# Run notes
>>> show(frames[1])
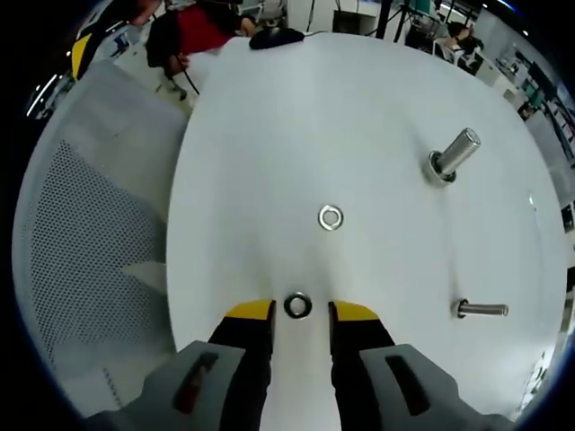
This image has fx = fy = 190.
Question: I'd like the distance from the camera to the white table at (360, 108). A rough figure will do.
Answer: 17 centimeters.

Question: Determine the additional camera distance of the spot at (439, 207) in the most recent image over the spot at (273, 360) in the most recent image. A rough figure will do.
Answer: 3 centimeters.

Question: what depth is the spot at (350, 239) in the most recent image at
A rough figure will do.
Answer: 13 centimeters.

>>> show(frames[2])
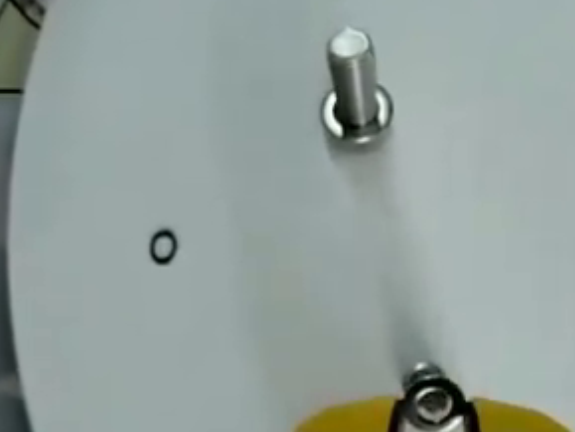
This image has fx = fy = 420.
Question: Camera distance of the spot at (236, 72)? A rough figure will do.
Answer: 25 centimeters.

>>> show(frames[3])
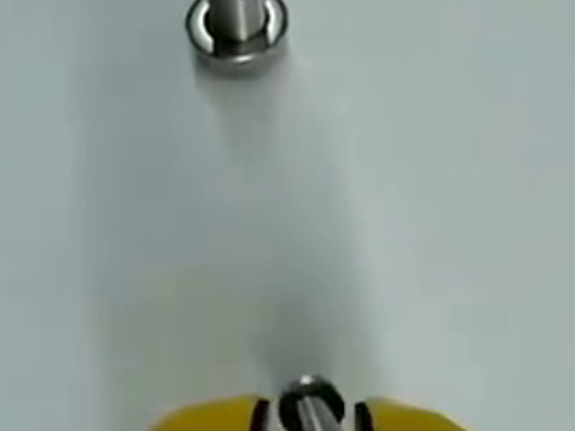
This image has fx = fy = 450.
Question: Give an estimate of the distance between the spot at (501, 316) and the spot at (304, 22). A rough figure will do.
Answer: 13 centimeters.

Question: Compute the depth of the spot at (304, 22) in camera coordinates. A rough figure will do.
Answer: 17 centimeters.

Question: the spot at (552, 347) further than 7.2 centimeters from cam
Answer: Yes.

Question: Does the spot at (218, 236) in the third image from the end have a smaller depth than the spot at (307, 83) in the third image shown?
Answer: Yes.

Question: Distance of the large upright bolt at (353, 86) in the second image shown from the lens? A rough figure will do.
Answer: 17 centimeters.

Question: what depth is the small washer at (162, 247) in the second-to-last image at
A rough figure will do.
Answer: 22 centimeters.

